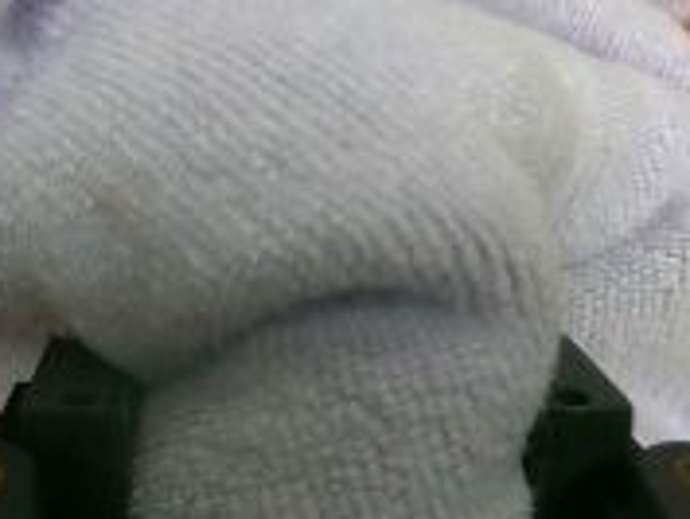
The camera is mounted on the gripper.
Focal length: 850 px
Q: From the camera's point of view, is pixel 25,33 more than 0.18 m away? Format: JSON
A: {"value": false}
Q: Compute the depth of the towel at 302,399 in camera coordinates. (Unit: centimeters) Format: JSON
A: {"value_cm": 6.8}
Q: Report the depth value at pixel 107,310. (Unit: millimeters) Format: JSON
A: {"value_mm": 72}
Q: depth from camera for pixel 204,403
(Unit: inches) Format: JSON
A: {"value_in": 2.8}
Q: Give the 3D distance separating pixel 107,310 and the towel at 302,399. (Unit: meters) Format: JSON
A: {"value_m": 0.019}
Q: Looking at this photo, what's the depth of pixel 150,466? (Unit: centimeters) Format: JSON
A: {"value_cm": 7.1}
